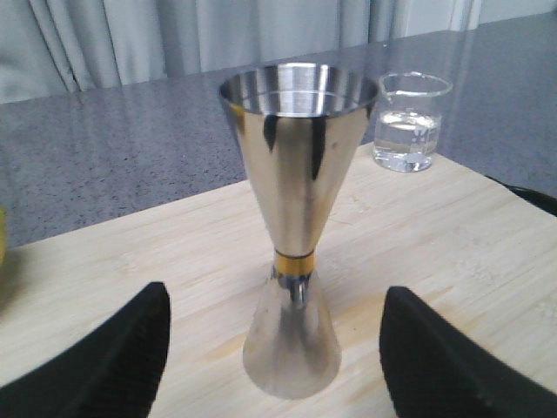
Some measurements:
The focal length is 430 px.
Q: Looking at this photo, is pixel (383, 279) or pixel (351, 91) farther from where the picture was taken?
A: Pixel (383, 279).
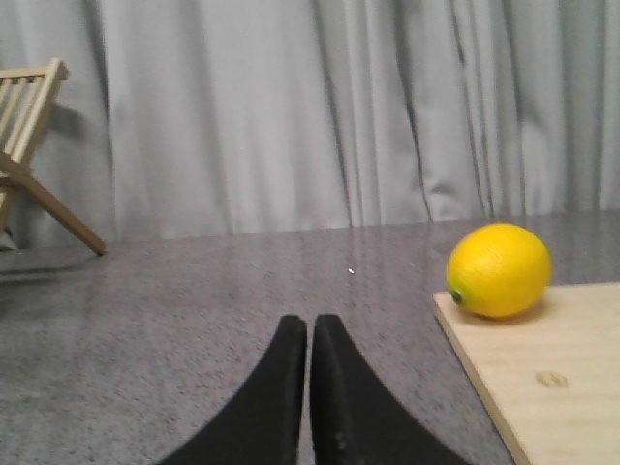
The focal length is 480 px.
Q: Looking at this photo, is pixel (447, 339) or pixel (111, 307) farther from where the picture was taken?
A: Pixel (111, 307).
